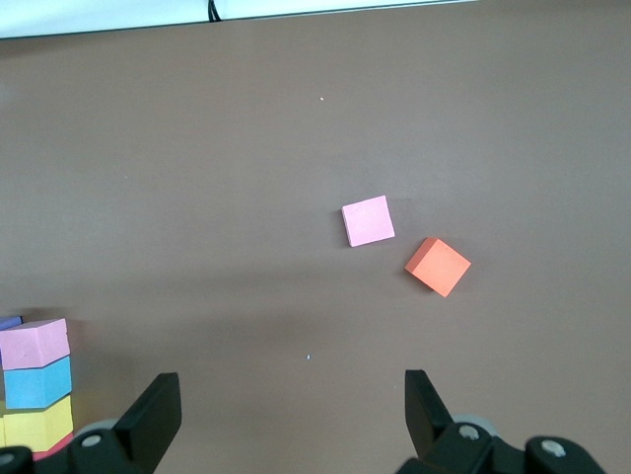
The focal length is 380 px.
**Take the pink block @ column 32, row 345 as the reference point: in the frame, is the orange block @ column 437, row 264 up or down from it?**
Up

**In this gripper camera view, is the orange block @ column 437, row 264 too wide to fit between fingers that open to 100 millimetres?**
Nope

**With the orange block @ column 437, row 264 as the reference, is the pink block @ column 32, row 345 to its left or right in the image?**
Left

